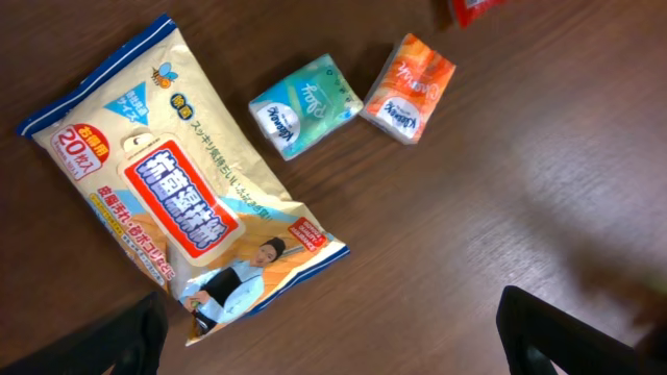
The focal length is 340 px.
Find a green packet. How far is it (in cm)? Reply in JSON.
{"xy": [311, 102], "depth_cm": 26.2}
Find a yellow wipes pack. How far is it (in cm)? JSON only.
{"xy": [140, 135], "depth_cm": 24.1}
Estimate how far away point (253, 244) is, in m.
0.248
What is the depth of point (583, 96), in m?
0.325
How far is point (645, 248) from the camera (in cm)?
33.8
